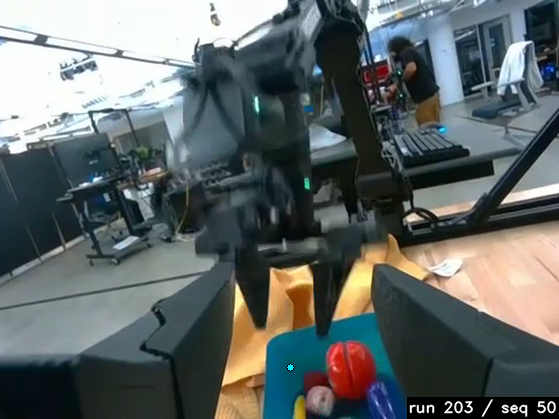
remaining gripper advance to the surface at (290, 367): 0.218 meters
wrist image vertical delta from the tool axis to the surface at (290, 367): Down: 0.232 meters
